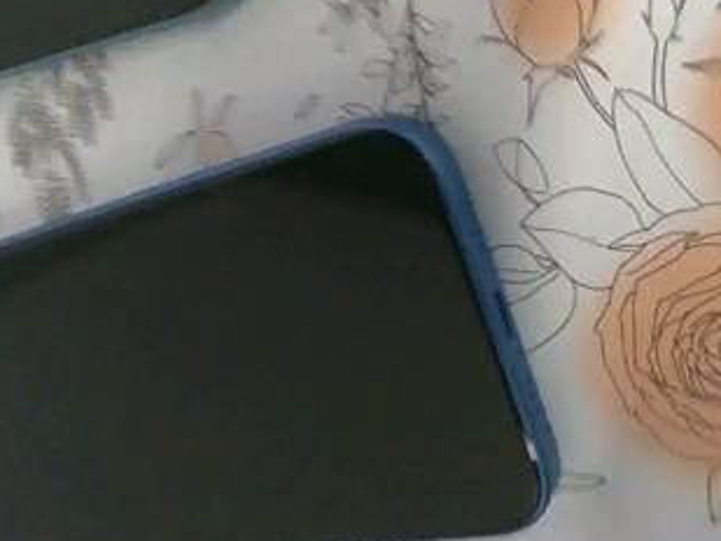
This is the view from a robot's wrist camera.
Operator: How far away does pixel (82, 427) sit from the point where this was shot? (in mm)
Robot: The distance between the lens and pixel (82, 427) is 204 millimetres.
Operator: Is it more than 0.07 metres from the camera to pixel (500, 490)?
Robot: yes
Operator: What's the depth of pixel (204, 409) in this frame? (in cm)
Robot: From where the picture was taken, pixel (204, 409) is about 18.8 centimetres away.
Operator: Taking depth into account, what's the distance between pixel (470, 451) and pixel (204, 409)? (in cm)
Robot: Measured in 3D, the distance from pixel (470, 451) to pixel (204, 409) is 5.2 centimetres.
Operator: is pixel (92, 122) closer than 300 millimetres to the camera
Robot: yes
